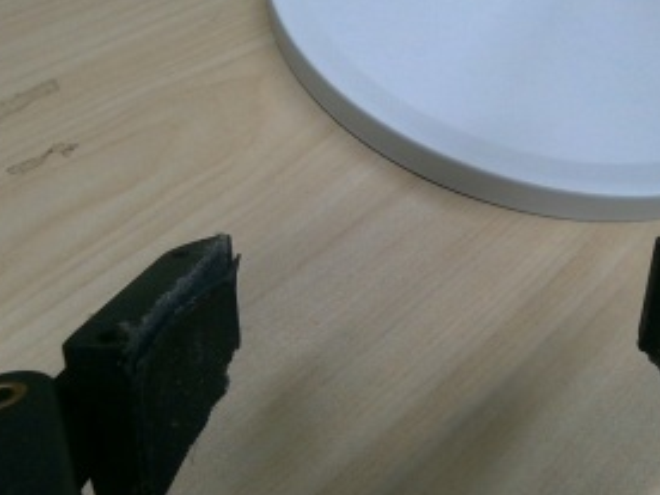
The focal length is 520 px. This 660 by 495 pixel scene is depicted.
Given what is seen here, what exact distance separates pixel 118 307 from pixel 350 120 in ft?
0.321

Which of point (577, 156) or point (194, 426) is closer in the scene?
point (194, 426)

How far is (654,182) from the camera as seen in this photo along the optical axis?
0.133 metres

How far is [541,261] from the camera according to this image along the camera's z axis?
0.446ft

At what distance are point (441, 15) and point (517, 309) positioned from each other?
10.0cm

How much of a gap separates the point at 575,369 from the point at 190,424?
0.091m

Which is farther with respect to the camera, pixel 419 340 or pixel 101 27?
pixel 101 27

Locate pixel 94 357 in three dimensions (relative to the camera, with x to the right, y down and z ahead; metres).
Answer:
(-0.029, 0.014, 0.068)

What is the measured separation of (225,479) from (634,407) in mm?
96

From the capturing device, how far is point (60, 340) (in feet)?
0.434

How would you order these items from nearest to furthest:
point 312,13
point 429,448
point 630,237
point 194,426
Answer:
1. point 194,426
2. point 429,448
3. point 630,237
4. point 312,13

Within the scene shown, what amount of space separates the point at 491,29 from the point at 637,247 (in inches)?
3.26

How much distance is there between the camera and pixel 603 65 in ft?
0.503

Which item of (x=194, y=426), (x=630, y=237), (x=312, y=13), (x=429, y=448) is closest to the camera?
(x=194, y=426)

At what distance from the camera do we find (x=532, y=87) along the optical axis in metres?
0.150

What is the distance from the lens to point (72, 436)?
7.1 centimetres

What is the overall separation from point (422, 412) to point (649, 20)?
0.499 feet

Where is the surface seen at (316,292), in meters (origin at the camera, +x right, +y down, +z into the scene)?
(-0.003, 0.012, 0.135)

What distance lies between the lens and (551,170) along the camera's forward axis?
136mm

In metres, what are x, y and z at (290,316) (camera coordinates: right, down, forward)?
(-0.009, 0.017, 0.132)

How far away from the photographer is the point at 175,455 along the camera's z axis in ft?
0.256

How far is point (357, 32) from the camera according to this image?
16.2cm

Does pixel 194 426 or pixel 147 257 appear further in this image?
pixel 147 257
